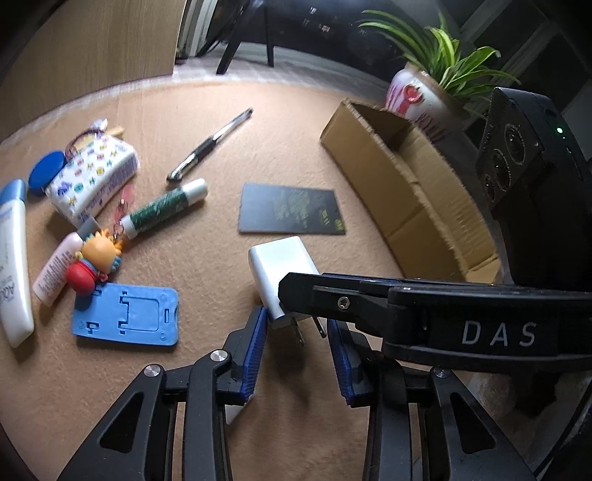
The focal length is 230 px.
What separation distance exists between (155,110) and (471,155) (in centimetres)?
130.5

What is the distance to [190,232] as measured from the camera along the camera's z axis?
15.4cm

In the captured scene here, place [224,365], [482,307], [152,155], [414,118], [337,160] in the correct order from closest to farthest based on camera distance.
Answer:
1. [482,307]
2. [224,365]
3. [152,155]
4. [337,160]
5. [414,118]

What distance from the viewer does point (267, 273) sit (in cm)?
12.5

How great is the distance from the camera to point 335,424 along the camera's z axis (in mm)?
130

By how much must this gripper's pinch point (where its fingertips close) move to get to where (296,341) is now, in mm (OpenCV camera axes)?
(0, 27, 19)

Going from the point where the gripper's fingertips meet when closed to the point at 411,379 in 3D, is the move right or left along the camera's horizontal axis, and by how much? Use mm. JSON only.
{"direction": "right", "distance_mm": 41}

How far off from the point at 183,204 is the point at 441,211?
0.346m

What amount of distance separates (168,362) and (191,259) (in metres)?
0.072

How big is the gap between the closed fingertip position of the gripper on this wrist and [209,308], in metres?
0.057

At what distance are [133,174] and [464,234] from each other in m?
0.416

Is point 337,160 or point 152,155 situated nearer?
point 152,155

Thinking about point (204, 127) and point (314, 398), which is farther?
point (204, 127)

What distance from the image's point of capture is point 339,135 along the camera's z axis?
0.768 feet

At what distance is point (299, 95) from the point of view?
31.7cm

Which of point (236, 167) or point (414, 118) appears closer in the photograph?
point (236, 167)

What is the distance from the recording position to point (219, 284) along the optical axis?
0.147 meters

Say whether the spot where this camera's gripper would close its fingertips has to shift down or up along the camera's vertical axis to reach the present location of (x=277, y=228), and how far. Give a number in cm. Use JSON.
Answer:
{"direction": "up", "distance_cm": 5.4}

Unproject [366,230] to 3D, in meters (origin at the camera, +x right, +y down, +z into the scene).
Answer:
(0.071, -0.022, 0.225)

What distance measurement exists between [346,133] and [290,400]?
0.840ft

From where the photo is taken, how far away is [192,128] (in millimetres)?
198

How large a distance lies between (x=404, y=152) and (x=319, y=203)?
0.227 metres

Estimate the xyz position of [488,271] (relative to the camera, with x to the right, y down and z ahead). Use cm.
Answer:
(25.8, 2.6, 22.5)

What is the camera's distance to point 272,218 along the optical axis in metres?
0.186

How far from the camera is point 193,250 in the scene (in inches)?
5.89

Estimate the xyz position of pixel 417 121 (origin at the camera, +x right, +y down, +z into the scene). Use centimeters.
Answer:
(21.1, -23.0, 31.2)

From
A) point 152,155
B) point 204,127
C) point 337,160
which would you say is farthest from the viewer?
point 337,160
